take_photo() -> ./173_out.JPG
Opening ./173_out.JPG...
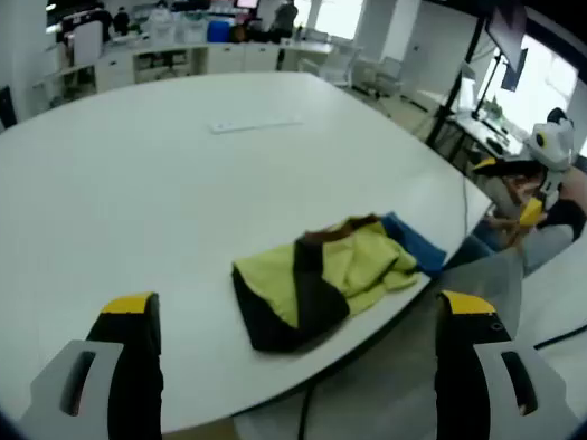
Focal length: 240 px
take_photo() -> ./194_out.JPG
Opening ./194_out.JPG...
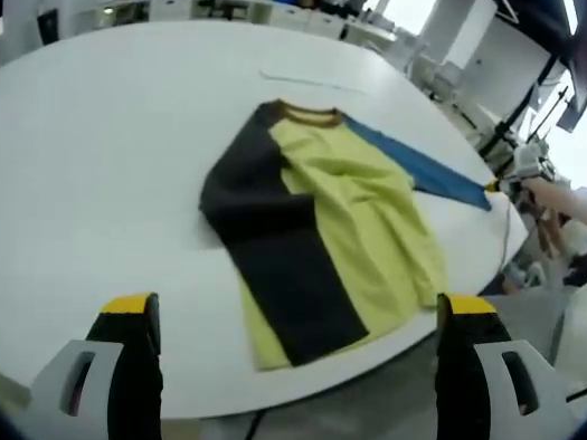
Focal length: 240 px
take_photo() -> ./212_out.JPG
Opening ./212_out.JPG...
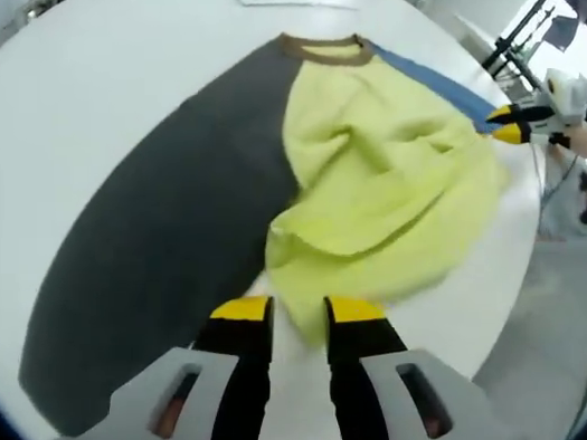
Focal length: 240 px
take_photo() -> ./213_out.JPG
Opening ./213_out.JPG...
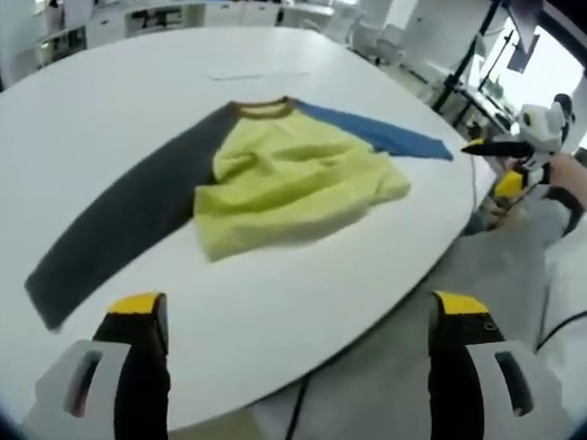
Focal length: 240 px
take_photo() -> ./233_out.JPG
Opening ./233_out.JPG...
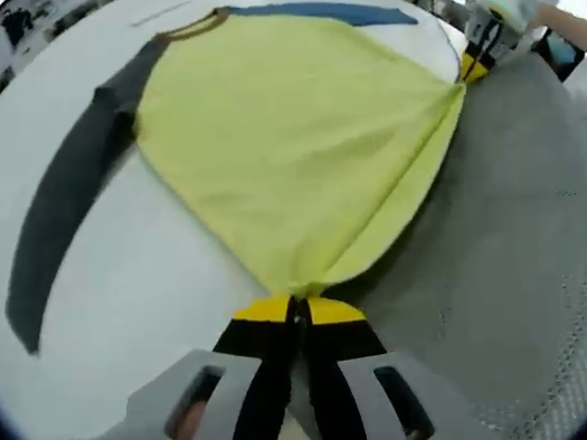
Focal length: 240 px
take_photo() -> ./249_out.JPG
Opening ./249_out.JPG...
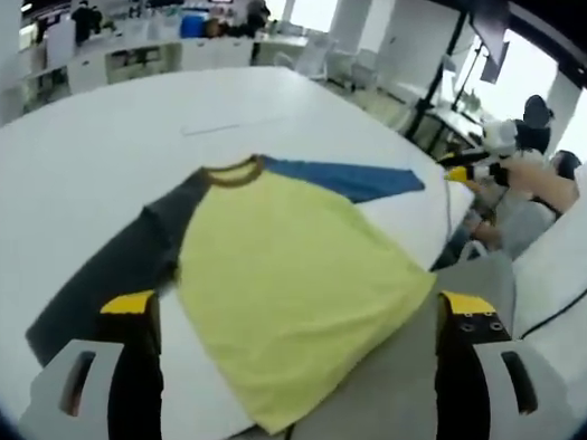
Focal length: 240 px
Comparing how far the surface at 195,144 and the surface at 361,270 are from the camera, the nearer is the surface at 361,270.
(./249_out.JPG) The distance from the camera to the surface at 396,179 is 0.579 m.
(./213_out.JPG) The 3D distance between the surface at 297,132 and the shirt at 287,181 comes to 0.143 m.
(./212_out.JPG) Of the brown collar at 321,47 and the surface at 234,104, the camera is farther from the brown collar at 321,47.
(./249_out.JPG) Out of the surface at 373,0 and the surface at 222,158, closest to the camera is the surface at 222,158.
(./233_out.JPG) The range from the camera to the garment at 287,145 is 0.185 m.
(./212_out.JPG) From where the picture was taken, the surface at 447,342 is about 0.154 m away.
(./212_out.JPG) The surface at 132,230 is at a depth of 0.127 m.
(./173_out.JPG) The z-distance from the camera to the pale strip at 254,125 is 0.630 m.
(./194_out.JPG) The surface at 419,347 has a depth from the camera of 0.255 m.
